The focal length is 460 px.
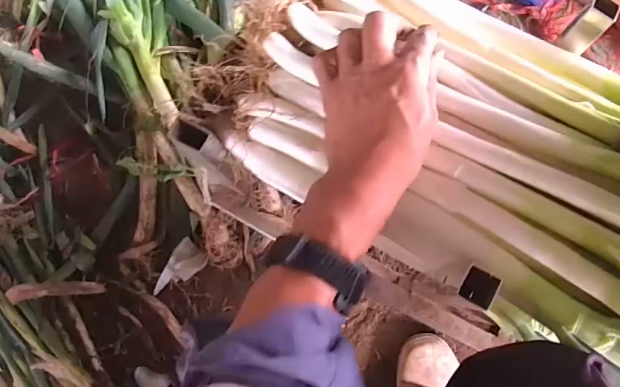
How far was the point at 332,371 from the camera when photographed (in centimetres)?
24.9

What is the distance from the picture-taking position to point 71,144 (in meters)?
0.832

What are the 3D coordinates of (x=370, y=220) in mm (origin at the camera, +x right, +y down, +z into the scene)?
(40, 18, 302)

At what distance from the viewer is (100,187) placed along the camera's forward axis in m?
0.782

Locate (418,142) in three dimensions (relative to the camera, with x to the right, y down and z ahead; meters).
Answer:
(0.076, -0.037, 0.318)

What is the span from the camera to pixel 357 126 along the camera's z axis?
12.80 inches

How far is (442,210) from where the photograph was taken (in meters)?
0.344

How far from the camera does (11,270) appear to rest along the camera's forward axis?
28.16 inches

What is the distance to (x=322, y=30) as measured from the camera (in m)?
0.381

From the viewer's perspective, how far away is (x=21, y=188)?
2.822 ft

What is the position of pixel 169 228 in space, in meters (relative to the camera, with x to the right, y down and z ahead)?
(-0.250, 0.056, 0.778)

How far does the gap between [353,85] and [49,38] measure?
0.931 m

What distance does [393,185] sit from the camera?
12.30 inches
